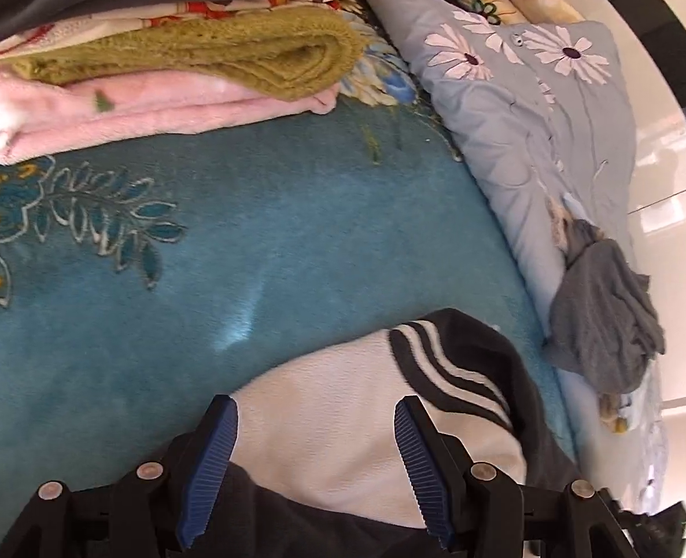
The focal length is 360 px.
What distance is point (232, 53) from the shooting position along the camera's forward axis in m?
0.181

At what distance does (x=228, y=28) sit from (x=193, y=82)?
0.048 m

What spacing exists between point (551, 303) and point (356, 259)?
11.83 inches

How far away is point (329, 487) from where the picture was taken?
0.630 ft

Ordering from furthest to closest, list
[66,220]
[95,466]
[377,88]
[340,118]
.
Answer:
[377,88] > [340,118] > [66,220] > [95,466]

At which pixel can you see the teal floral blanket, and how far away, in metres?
[133, 318], 0.174 metres

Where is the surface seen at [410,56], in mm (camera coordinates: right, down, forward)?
(101, -314, 425)

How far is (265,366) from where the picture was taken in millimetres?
212

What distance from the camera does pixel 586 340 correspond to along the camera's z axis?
368 mm

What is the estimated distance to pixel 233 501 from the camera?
0.511ft

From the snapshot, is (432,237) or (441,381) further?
(432,237)

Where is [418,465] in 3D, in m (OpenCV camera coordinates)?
(0.022, 0.051, 0.088)

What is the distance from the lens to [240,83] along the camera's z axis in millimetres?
211

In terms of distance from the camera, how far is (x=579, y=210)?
0.520m

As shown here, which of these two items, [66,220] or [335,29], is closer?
[66,220]

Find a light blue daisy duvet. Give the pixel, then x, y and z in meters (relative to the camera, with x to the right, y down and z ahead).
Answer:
(538,132), at (0.347, -0.260, 0.519)

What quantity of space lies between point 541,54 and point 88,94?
0.894m

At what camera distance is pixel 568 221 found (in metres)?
0.482

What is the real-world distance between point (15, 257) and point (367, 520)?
0.278m

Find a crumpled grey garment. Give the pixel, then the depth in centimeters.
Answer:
[602,329], 39.0 centimeters
